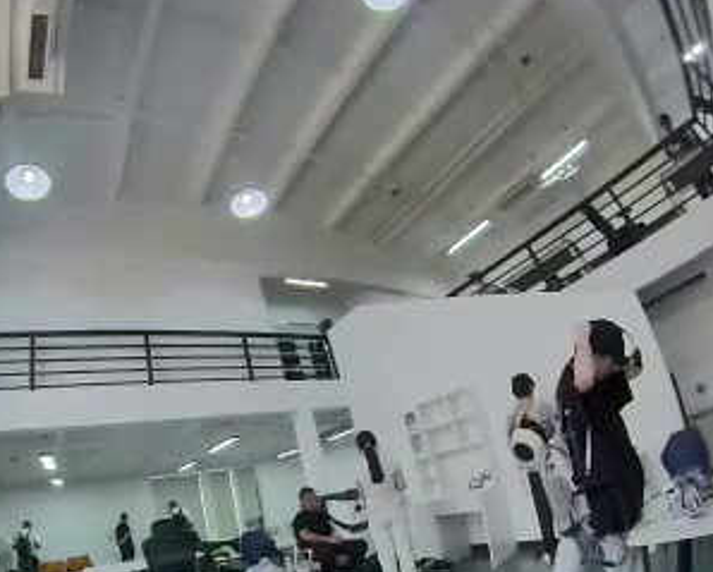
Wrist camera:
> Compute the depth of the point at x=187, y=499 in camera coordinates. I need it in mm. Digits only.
6045
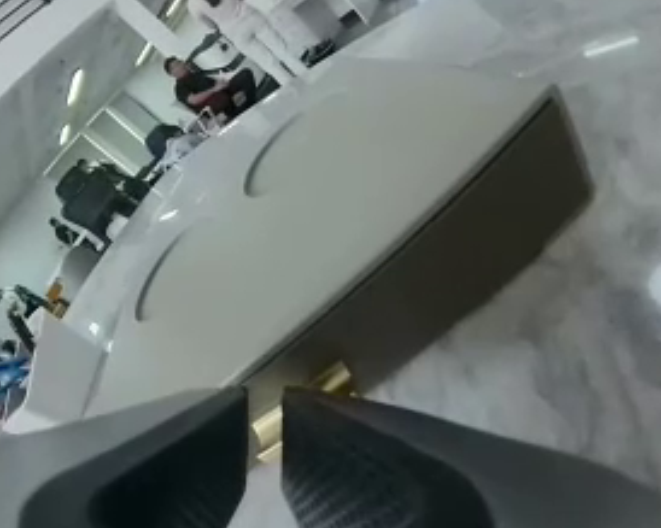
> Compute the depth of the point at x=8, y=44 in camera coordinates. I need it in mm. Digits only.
2478
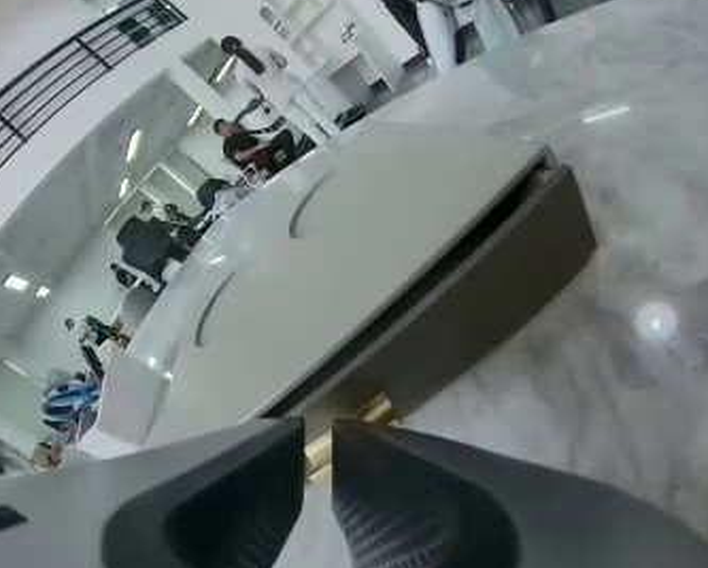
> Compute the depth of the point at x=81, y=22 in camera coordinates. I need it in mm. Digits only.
2697
